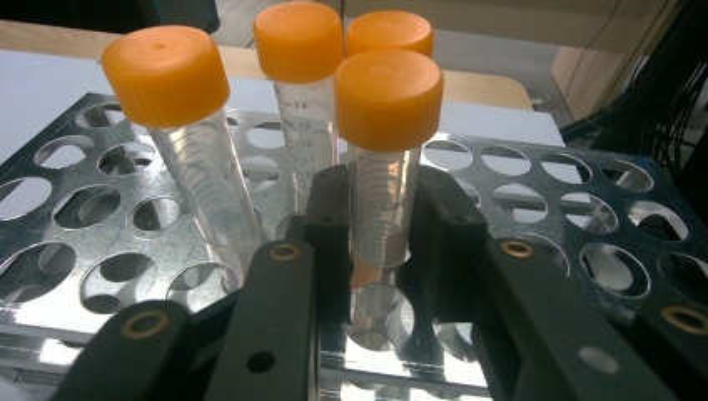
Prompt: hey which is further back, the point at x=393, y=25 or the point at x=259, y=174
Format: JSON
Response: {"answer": "point at x=259, y=174"}

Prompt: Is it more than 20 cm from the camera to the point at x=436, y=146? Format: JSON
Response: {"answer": false}

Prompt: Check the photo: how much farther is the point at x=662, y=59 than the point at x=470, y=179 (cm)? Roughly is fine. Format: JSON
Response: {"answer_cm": 82}

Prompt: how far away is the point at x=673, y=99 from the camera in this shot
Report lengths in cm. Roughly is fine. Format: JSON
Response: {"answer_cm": 100}

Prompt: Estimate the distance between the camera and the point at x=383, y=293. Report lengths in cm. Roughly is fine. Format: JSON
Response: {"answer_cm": 9}

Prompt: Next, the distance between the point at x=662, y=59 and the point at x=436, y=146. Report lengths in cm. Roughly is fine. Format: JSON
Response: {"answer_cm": 117}

